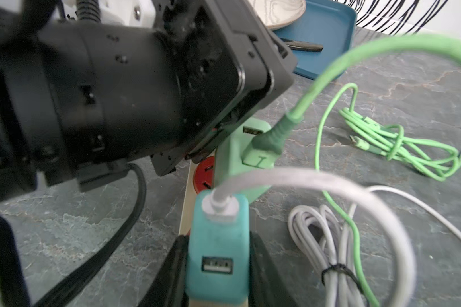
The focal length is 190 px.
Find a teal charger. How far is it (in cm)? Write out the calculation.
Pixel: (217, 259)
Opposite edges: (188, 244), (249, 249)
Apparent span = √((249 − 188)² + (249 − 244)²) = 61 px
Actual span ≈ 2.4 cm
Distance = focal length × actual span / apparent span = 190 × 2.4 / 61 = 7.5 cm
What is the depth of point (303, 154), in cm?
19.5
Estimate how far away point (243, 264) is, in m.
0.072
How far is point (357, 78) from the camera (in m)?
0.264
